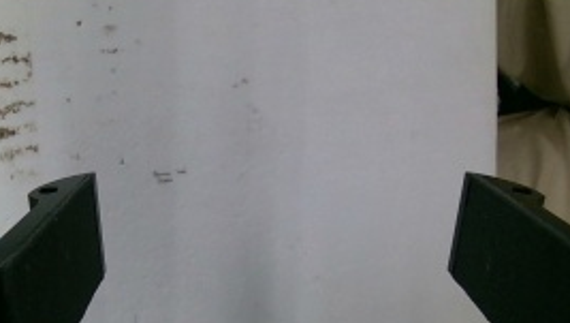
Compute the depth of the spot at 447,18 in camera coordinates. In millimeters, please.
229 mm
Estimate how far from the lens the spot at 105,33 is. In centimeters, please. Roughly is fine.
22 cm
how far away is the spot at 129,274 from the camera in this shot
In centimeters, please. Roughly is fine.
22 cm
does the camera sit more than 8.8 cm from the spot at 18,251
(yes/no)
no
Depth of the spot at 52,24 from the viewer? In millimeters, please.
213 mm
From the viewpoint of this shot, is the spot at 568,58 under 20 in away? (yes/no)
yes
